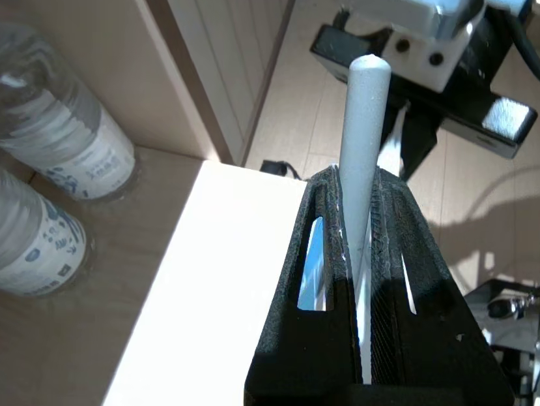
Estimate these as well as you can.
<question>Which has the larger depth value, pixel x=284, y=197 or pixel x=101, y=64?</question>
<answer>Pixel x=284, y=197 sits farther back.</answer>
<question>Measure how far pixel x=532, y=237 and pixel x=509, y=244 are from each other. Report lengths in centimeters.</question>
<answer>Just about 7.1 centimetres.</answer>
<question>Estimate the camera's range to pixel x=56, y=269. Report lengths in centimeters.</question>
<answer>Depth: 32.5 centimetres.</answer>
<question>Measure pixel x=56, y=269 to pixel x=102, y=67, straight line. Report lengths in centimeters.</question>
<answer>Around 14.9 centimetres.</answer>
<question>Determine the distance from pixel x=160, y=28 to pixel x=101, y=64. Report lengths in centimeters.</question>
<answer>Close to 6.9 centimetres.</answer>
